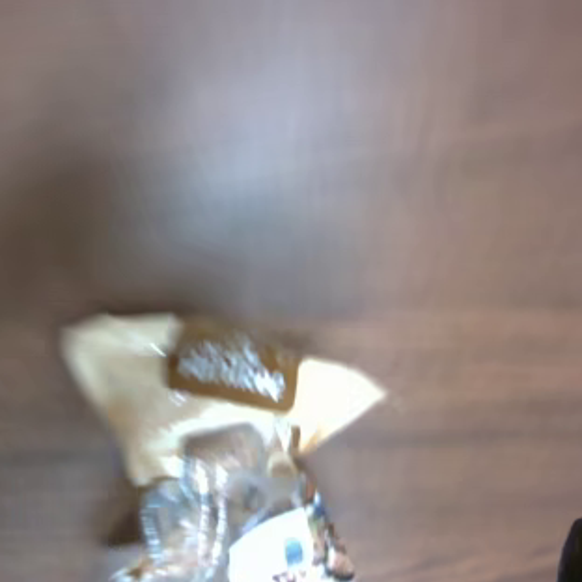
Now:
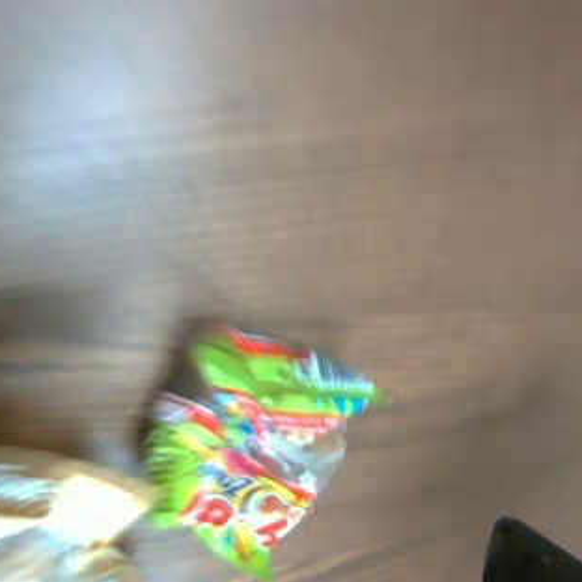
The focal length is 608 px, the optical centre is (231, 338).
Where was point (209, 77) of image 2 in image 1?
[470, 71]
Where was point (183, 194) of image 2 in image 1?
[440, 183]
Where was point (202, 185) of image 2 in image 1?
[458, 174]
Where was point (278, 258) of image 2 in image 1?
[528, 243]
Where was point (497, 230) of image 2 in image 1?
out of view
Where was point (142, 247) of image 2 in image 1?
[400, 232]
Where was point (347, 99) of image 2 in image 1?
out of view
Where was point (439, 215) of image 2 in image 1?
out of view
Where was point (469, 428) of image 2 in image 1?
out of view
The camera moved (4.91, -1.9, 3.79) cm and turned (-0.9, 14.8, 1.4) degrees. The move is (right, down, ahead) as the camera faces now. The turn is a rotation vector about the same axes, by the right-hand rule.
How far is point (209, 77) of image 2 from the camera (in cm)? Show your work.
Match in image 1: (470, 71)
Lens distortion: small
Corrected for the turn = (470, 71) rotated by (0.9, -14.8, -1.4) degrees = (297, 73)
Shift in x = 297 − 209 = 88 px
Pixels from centre = 297 − 231 = 66 px
Depth = (focal length × move right − pixels from centre × move ahead) / shift = (608 × 4.91 − 66 × 3.79) / 88 = (2985.28 − 250.14) / 88 = 2735.14 / 88 = 31.1 cm
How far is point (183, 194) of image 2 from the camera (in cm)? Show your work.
Match in image 1: (440, 183)
Lens distortion: small
Corrected for the turn = (440, 183) rotated by (0.9, -14.8, -1.4) degrees = (272, 178)
Shift in x = 272 − 183 = 89 px
Pixels from centre = 272 − 231 = 41 px
Depth = (focal length × move right − pixels from centre × move ahead) / shift = (608 × 4.91 − 41 × 3.79) / 89 = (2985.28 − 155.39) / 89 = 2829.89 / 89 = 31.8 cm
